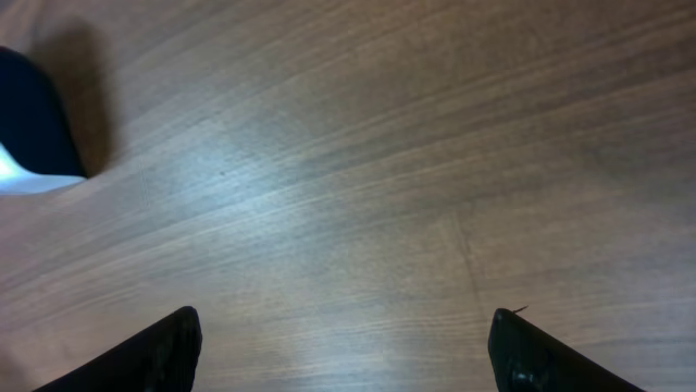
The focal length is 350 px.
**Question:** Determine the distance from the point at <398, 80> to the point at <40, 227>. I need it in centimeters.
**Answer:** 38.5 centimeters

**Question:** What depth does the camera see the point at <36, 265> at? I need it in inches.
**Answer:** 14.6 inches

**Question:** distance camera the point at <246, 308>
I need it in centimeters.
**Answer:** 29.0 centimeters

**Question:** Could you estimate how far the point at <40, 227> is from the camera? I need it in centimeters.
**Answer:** 35.6 centimeters

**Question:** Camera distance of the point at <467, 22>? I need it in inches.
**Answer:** 7.7 inches

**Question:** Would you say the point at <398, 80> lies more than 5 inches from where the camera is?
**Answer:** Yes

